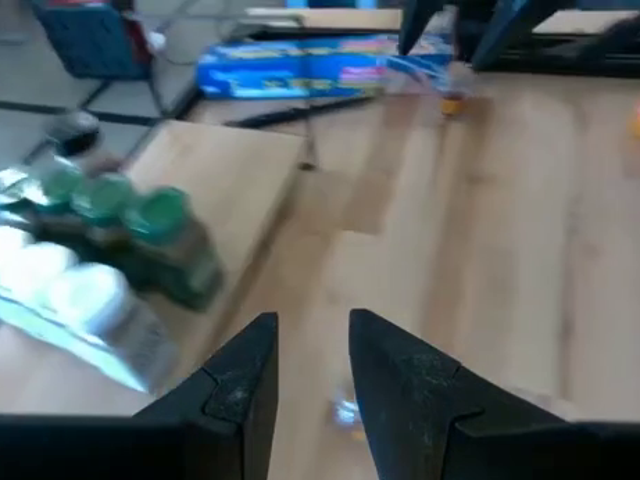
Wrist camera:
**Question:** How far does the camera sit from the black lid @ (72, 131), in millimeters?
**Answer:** 392

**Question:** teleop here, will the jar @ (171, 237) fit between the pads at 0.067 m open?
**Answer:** Yep

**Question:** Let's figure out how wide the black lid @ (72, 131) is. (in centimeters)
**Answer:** 4.4

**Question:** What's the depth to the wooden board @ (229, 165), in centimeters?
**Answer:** 50.3

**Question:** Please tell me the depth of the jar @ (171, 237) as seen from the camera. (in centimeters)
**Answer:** 31.5

